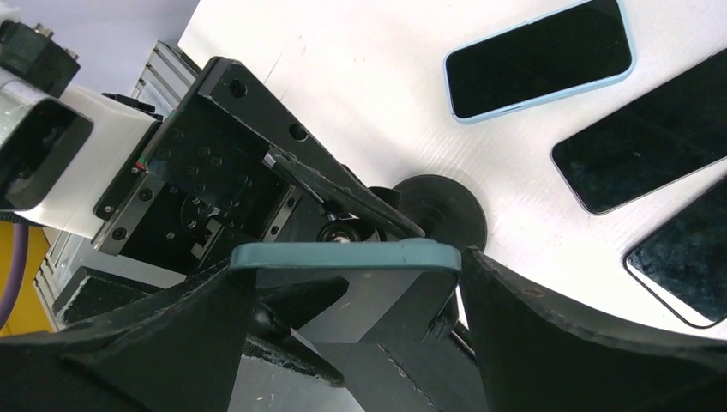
**Question:** Would a sideways shift to the camera's right take the gripper away from or toward the phone at (559,56)?
**Answer:** toward

**Question:** Suppose the robot wants the light blue case at (614,79) dead centre in its view. Should it rotate the camera right or left?
**Answer:** right

